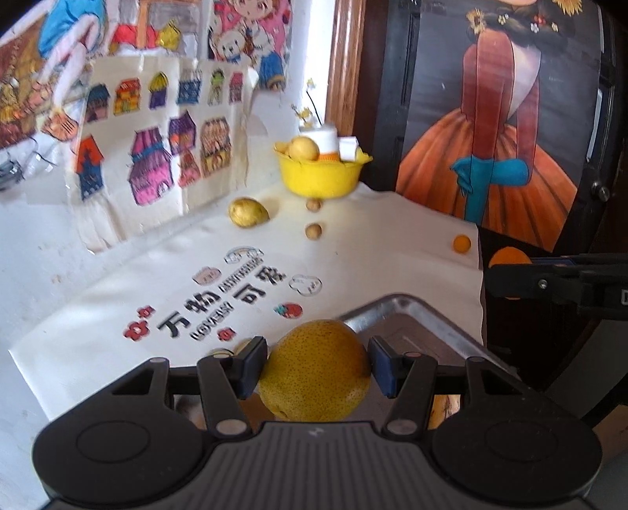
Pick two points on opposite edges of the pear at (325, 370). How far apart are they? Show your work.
Physical size ≈ 5.0 cm
Opposite edges: (263, 370), (369, 370)
Size in pixels = 369 - 263 = 106 px
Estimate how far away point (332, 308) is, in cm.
34.6
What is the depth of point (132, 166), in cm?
32.9
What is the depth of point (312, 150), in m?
0.528
